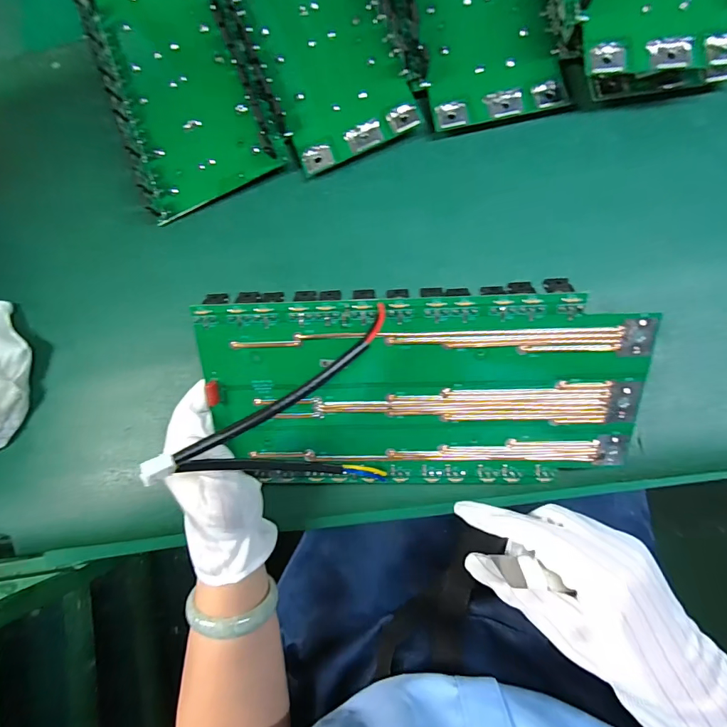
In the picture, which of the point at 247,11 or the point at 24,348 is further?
the point at 247,11

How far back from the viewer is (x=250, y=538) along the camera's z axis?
301 millimetres

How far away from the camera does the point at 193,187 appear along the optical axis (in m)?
0.391

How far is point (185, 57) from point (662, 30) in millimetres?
406

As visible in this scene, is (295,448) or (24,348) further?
(24,348)

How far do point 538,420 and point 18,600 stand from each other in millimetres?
498

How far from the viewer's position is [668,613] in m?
0.246

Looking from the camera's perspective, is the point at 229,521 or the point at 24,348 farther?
the point at 24,348

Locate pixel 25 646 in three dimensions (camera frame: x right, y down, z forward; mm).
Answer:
(-378, 316, 459)

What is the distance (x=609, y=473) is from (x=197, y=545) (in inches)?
12.32

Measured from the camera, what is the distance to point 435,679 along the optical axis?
310 mm

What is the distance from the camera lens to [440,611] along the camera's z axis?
1.252 ft

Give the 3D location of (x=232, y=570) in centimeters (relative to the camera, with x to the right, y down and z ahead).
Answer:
(-9.4, 14.7, 29.8)

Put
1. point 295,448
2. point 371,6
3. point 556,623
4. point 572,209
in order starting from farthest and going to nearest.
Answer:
1. point 371,6
2. point 572,209
3. point 295,448
4. point 556,623

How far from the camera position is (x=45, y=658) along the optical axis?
0.466m

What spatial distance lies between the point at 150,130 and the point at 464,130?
0.298 m

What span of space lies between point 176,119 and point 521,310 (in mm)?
366

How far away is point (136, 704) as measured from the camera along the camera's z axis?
57.2 centimetres

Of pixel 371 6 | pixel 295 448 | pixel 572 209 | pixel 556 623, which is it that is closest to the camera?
pixel 556 623

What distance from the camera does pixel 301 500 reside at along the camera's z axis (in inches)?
13.89

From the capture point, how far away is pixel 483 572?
0.284 m

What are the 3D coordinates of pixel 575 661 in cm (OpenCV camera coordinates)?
(12.3, 17.3, 25.5)

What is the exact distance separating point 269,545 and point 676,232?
0.406 meters
